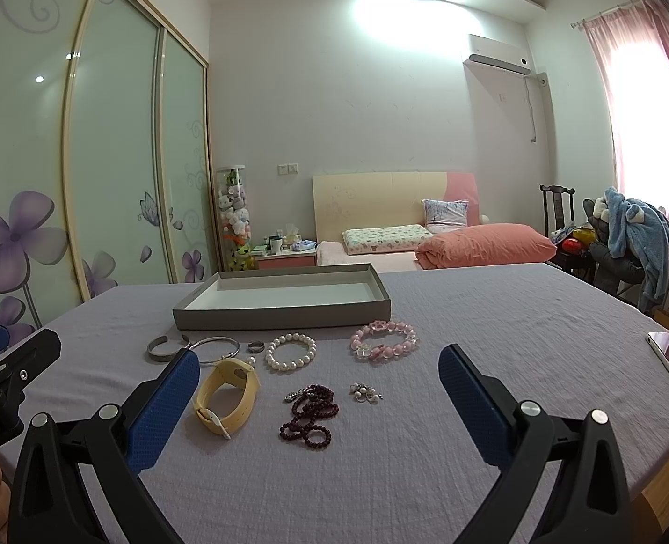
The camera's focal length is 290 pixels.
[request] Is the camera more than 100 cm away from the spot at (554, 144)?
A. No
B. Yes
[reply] B
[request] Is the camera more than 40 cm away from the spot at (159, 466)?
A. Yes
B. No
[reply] B
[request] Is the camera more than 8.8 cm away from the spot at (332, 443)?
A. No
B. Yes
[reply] B
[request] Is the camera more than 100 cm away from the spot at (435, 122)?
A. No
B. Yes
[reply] B
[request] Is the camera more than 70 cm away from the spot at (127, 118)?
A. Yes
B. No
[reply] A
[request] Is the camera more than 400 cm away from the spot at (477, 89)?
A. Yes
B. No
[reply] B
